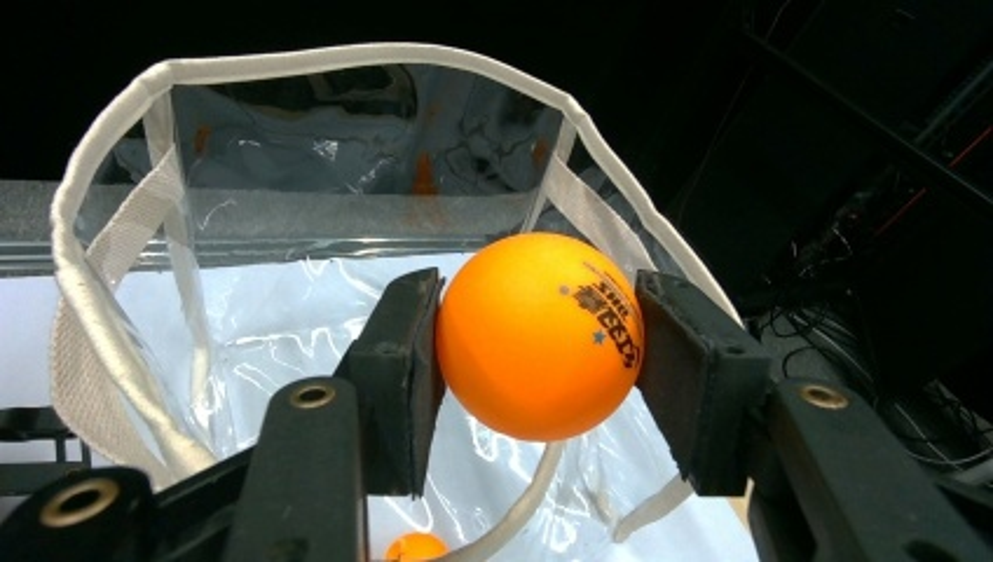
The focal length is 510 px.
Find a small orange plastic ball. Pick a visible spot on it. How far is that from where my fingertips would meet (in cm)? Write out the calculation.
Where the fingertips would meet: pixel (535, 319), depth ≈ 11.2 cm
Small orange plastic ball: pixel (539, 338), depth ≈ 8.4 cm
Ahead = object depth − fingertip depth = 8.4 − 11.2 = -2.8 cm
Right of the fingertips ≈ -0.2 cm
Down from the fingertips ≈ 0.1 cm
Straight-line distance = √(ahead² + right² + down²) = √((-2.8)² + (-0.2)² + 0.1²) = 2.8 cm
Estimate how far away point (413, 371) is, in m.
0.076
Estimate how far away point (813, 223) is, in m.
1.595
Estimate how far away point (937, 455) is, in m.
1.382
